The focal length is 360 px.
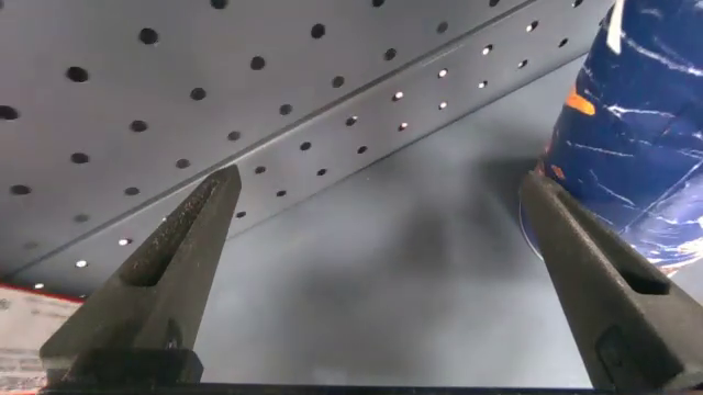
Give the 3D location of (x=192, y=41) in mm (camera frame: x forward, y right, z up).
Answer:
(115, -51, 52)

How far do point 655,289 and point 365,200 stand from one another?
0.13m

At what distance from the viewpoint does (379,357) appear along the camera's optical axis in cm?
15.4

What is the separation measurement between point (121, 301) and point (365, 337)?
109 millimetres

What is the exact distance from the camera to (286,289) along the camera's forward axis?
6.98 inches

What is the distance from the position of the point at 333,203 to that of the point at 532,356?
0.376 feet

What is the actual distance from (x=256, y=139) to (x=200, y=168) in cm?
2.7

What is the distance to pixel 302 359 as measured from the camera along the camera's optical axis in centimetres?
16.0

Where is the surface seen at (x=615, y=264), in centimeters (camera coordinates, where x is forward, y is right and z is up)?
(8.8, 6.5, -1.5)

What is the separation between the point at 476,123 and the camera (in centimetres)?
19.9

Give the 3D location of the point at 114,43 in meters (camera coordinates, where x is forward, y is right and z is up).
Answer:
(0.106, -0.071, 0.048)

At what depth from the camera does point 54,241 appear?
0.15 m

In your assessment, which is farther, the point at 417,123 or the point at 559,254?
the point at 417,123

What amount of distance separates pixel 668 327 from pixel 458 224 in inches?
4.16

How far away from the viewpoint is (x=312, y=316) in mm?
168

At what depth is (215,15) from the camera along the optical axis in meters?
0.11

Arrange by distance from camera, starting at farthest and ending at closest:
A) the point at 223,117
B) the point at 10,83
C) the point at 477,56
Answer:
the point at 477,56 → the point at 223,117 → the point at 10,83

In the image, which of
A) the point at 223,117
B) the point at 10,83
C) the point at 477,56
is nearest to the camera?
the point at 10,83

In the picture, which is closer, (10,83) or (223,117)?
(10,83)

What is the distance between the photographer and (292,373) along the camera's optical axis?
0.16 metres

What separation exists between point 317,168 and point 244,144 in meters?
0.04

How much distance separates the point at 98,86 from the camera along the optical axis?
11.3cm

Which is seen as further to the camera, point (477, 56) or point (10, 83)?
point (477, 56)
